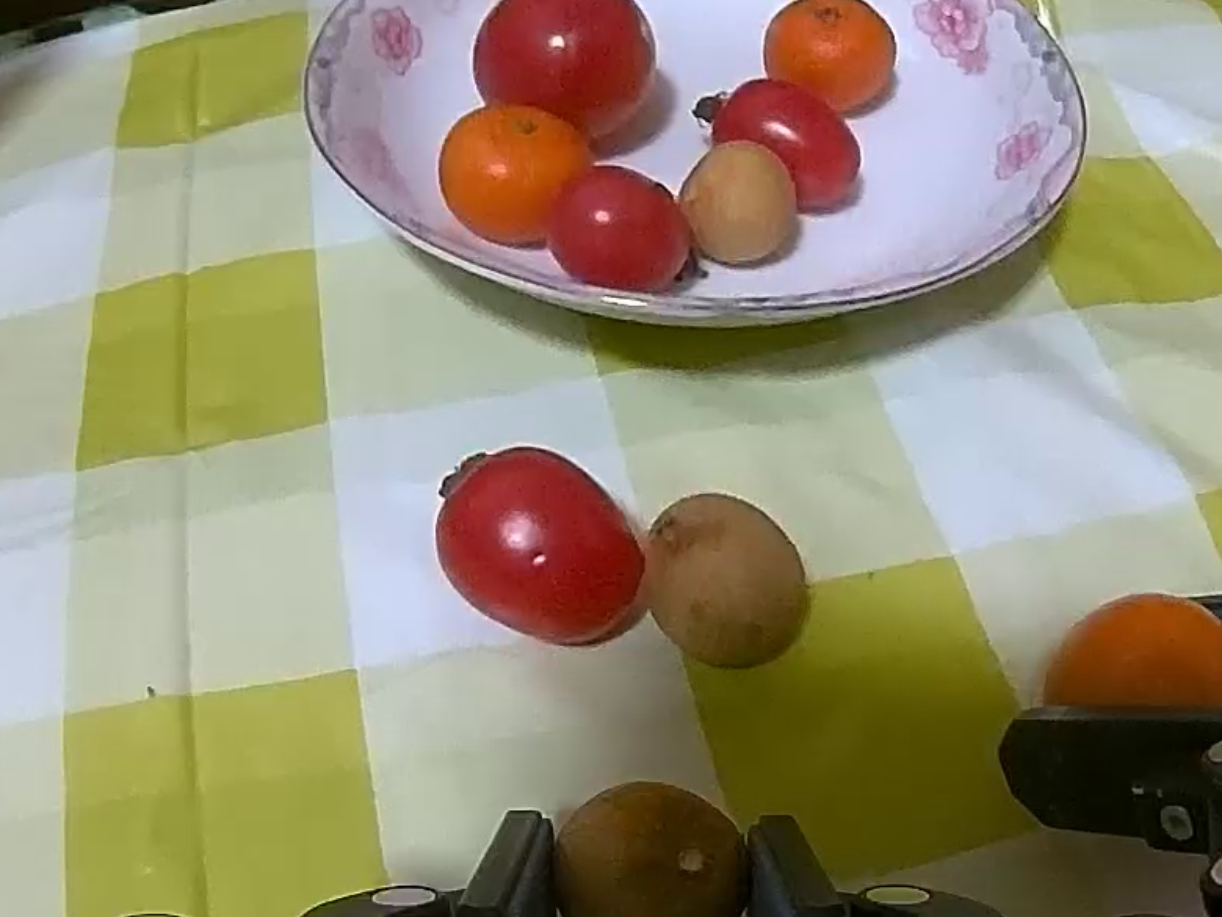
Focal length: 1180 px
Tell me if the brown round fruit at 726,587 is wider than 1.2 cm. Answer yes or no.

yes

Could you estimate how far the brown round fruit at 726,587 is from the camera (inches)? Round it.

8 in

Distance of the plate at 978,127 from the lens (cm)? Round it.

27 cm

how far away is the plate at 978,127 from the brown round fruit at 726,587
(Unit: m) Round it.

0.16 m

